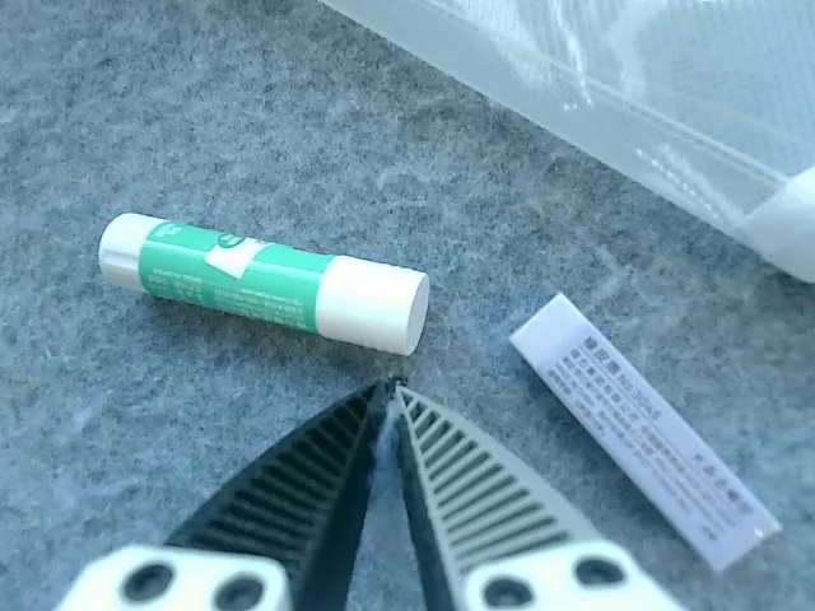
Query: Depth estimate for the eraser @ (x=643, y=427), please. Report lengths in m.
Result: about 0.125m
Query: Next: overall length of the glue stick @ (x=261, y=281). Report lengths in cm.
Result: about 8.8cm
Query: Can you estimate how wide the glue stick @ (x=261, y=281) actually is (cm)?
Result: about 2.0cm
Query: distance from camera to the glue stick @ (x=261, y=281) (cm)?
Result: about 14.2cm
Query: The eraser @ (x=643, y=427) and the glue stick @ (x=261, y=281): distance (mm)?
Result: about 94mm
